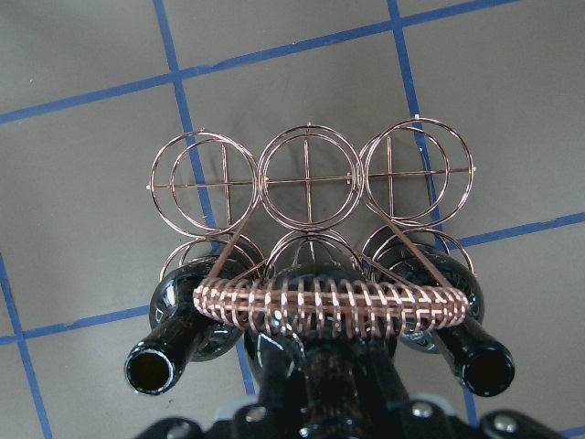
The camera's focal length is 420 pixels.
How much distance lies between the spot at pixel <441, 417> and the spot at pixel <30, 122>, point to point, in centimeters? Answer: 49.9
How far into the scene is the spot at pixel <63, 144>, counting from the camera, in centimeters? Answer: 45.6
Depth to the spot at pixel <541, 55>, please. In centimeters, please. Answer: 43.5
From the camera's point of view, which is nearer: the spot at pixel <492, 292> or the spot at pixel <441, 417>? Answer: spot at pixel <441, 417>
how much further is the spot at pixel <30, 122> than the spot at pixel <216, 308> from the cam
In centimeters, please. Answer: 31.0
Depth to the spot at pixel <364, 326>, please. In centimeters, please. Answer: 14.1
